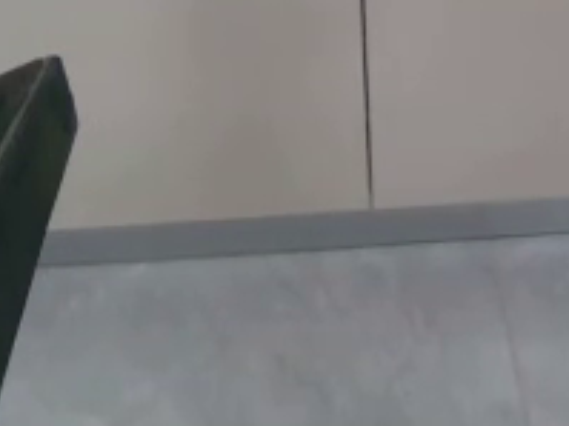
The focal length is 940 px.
Tell me the distance between the camera and the point at (381, 344).
About 88.2 cm.

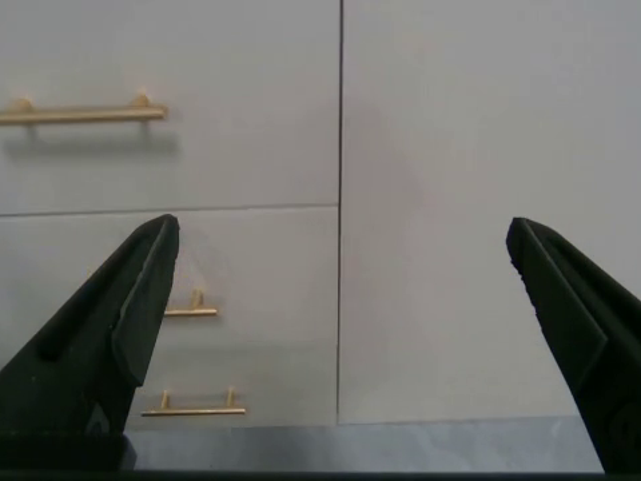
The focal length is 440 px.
Tell me the distance between the camera and the point at (180, 44).
About 27.2 cm.

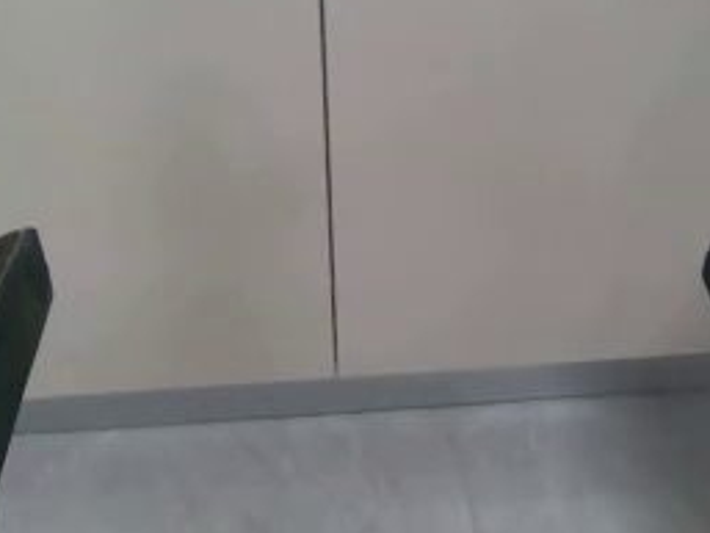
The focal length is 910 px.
Tell me the distance between the camera and the point at (169, 302).
About 74.7 cm.

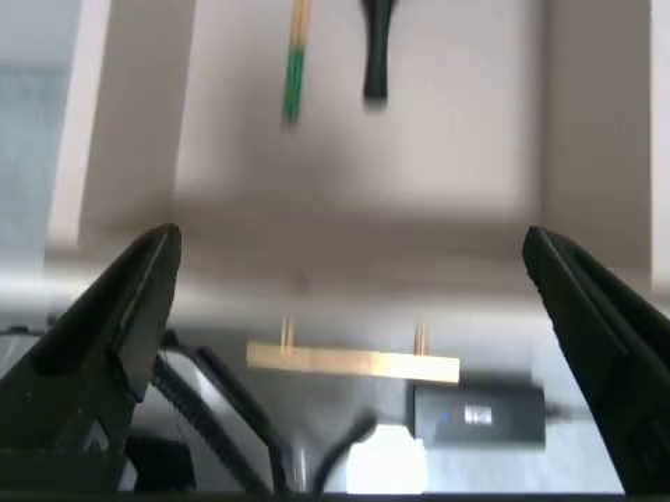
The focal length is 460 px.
Tell me the distance between the camera and the point at (64, 200).
About 28.9 cm.

